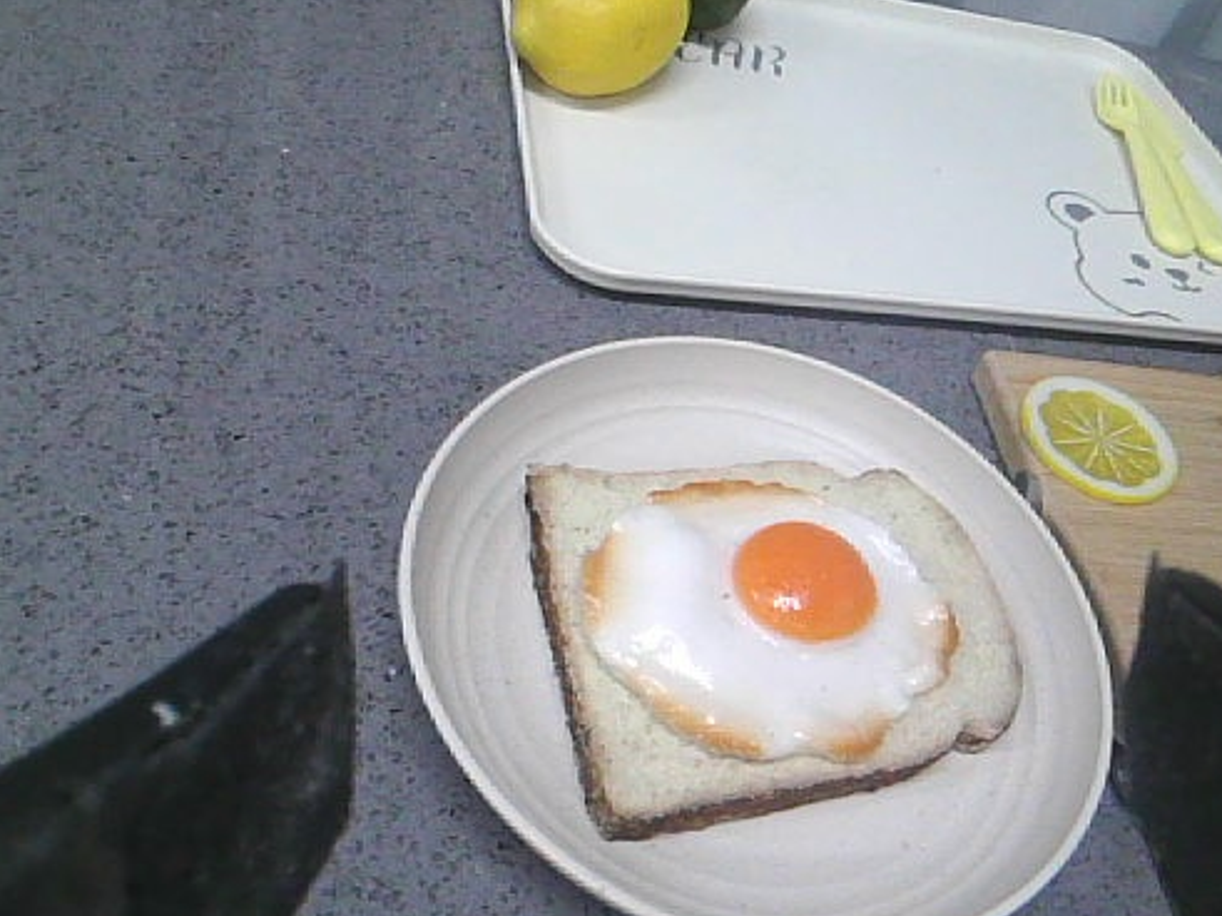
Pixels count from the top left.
From the image, the width of the plate @ (887, 874) is estimated at eight inches.
The estimated distance from the plate @ (887, 874) to the white rectangular tray @ (874, 153) is fourteen inches.
Of the two, the plate @ (887, 874) and the white rectangular tray @ (874, 153), the one nearest the camera is the plate.
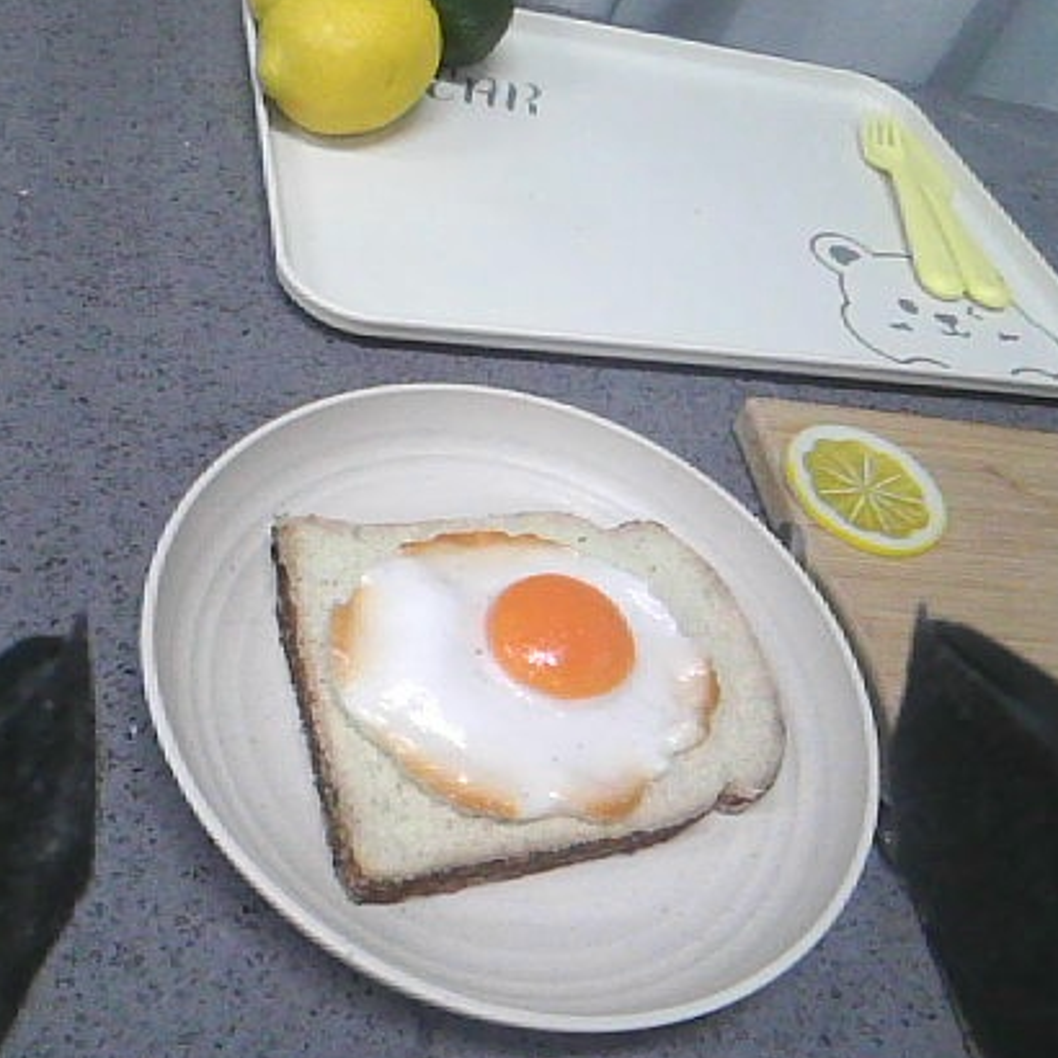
The estimated distance from the plate @ (661, 935) to the white rectangular tray @ (610, 189) is fourteen inches.
Of the two, the plate @ (661, 935) and the white rectangular tray @ (610, 189), the one nearest the camera is the plate.
